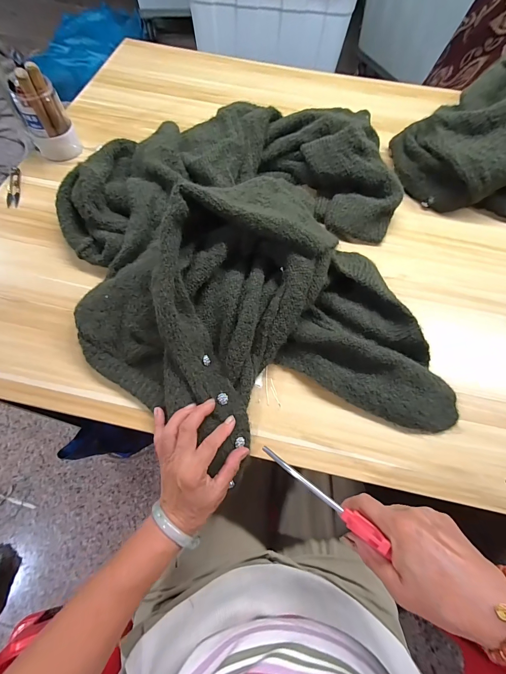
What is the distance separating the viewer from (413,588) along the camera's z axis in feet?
0.797

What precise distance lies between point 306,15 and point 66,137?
3.619 feet

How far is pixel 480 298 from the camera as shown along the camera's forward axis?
1.693ft

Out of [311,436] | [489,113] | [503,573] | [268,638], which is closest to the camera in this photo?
[503,573]

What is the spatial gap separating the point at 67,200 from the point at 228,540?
23.58 inches

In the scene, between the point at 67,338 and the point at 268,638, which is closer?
the point at 268,638

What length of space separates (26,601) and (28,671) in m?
0.872

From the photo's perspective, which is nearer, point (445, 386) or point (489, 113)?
point (445, 386)

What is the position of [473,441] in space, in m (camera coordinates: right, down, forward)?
(0.302, 0.143, 0.410)

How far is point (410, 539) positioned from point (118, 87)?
1.018 meters

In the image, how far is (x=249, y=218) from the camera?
15.41 inches

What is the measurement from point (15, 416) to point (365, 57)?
103.50 inches

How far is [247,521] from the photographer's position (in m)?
0.509

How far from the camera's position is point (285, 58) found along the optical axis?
123.3 cm

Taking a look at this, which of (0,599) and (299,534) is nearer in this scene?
(299,534)

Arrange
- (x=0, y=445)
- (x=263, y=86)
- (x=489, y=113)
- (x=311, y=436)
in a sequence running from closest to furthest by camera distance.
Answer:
1. (x=311, y=436)
2. (x=489, y=113)
3. (x=263, y=86)
4. (x=0, y=445)

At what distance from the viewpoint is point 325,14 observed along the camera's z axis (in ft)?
3.625

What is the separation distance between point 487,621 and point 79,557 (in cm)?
107.1

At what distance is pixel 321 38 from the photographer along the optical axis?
46.12 inches

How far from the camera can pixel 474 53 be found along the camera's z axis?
3.368 feet

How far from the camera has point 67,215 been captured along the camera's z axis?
19.48 inches

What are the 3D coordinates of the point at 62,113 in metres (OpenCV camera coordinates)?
(-0.367, -0.432, 0.577)

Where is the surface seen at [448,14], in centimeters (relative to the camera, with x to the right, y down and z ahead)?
(85.8, -141.6, 131.4)
